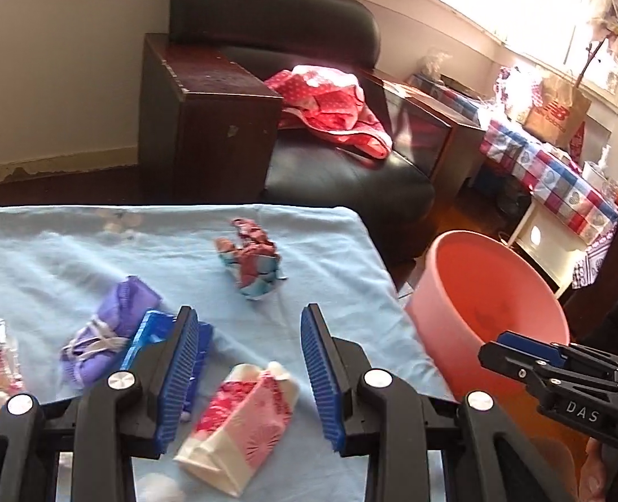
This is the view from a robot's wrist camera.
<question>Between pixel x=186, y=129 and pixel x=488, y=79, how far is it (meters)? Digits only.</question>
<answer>2.350</answer>
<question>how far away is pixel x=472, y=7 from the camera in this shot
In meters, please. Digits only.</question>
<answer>1.562</answer>
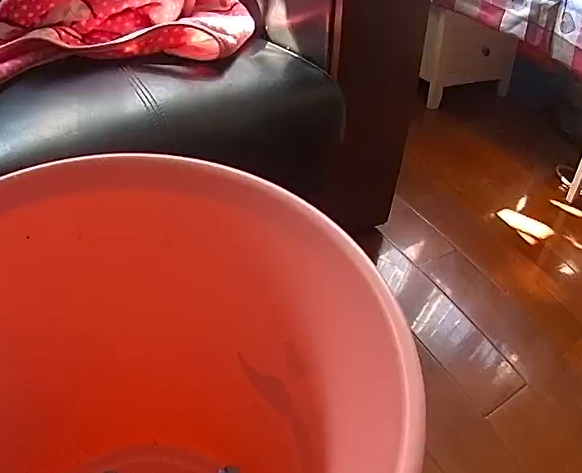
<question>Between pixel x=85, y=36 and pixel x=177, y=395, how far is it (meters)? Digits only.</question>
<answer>0.663</answer>
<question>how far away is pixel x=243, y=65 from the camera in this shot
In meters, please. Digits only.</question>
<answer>0.739</answer>
